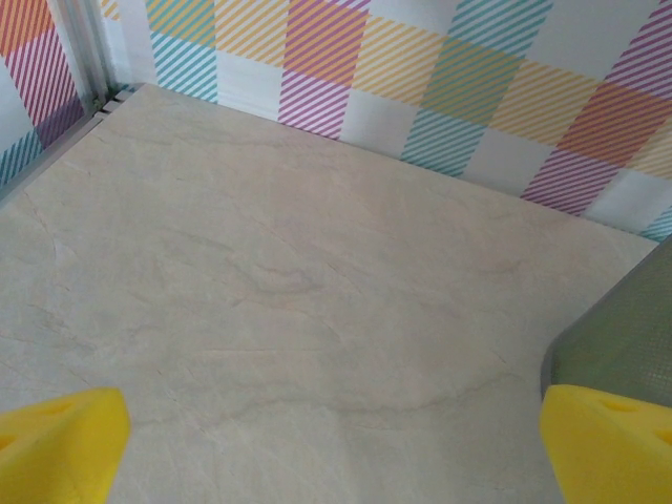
Q: how far away is the grey-green wall at (620, 336) from the camera in this shot
Use inches.
A: 12.1 inches
Q: Could you work out the distance between the surface at (89, 350) and the grey-green wall at (620, 336) in inches?
A: 16.4 inches
Q: which is deeper the surface at (394, 214) or the surface at (629, 312)
A: the surface at (394, 214)
Q: What's the range from the camera to the surface at (380, 189) in inches?
A: 20.3 inches
Q: Find the distance between the surface at (100, 457) and the camera. Use inches.
A: 3.3 inches
